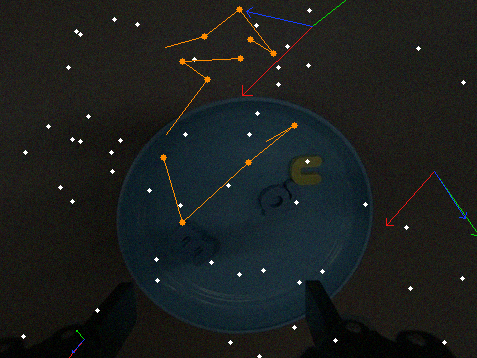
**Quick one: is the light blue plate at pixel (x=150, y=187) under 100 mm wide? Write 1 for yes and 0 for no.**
0

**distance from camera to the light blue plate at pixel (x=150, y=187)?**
around 218 mm

